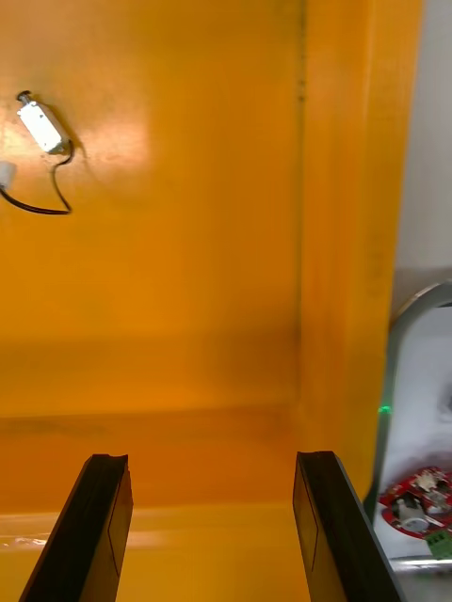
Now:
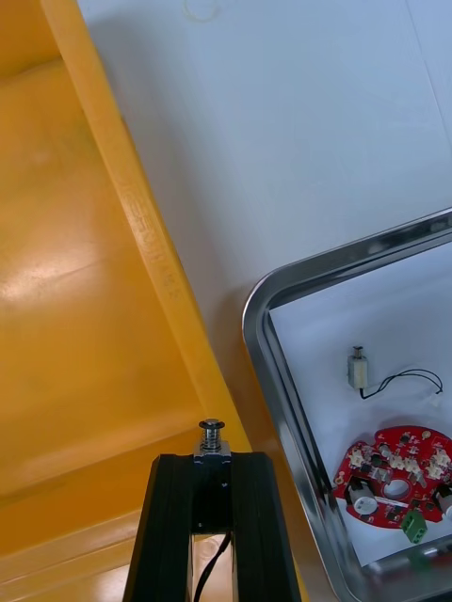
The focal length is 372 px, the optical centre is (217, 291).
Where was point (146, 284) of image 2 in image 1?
[276, 232]
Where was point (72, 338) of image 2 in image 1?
[158, 270]
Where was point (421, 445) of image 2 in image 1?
out of view
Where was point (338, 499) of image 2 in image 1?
[378, 505]
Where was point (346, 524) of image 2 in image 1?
[373, 524]
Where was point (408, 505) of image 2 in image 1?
[442, 525]
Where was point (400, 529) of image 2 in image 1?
[423, 539]
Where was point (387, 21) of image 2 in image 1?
out of view
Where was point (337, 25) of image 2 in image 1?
out of view
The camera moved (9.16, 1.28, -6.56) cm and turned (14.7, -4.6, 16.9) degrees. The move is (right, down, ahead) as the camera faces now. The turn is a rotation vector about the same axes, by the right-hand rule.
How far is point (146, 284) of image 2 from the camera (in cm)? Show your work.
In image 1: (276, 232)
Lens distortion: small
Without the rotation = (276, 232) rotated by (-14.7, 4.6, -16.9) degrees = (300, 307)
Disparity in x = 300 - 146 = 154 px
Pixels from centre = 300 - 217 = 83 px
Depth = (focal length * move right - pixels from centre * move ahead) / disparity = (372 * 9.16 - 83 * (-6.56)) / 154 = (3407.52 - (-544.48)) / 154 = 3952 / 154 = 25.7 cm
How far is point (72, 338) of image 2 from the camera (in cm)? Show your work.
In image 1: (158, 270)
Lens distortion: small
Without the rotation = (158, 270) rotated by (-14.7, 4.6, -16.9) degrees = (198, 379)
Disparity in x = 198 - 72 = 126 px
Pixels from centre = 198 - 217 = -19 px
Depth = (focal length * move right - pixels from centre * move ahead) / disparity = (372 * 9.16 - (-19) * (-6.56)) / 126 = (3407.52 - 124.64) / 126 = 3282.88 / 126 = 26.1 cm
